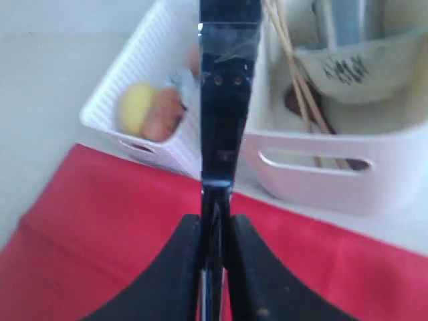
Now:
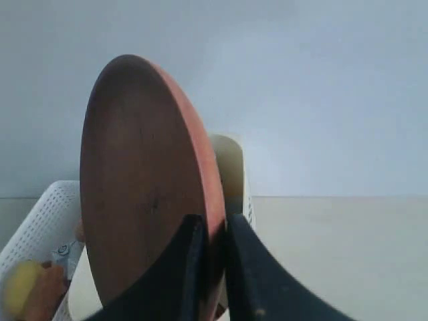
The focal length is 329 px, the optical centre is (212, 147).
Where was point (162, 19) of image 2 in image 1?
out of view
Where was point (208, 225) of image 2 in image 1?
moved
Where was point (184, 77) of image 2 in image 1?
out of view
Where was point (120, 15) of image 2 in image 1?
out of view
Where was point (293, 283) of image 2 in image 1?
on the gripper
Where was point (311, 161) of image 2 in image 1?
out of view
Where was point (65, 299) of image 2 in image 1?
[187, 117]
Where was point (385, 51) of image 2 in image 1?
out of view
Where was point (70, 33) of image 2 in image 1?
out of view
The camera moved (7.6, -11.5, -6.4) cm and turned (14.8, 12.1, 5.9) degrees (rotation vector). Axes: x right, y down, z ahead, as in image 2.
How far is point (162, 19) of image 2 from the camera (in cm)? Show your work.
Match in image 1: out of view, so can't triangulate
Depth by eye ≈ 36.5 cm
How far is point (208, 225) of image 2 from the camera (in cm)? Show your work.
Match in image 1: it moved, so can't triangulate
Depth by eye ≈ 9.9 cm
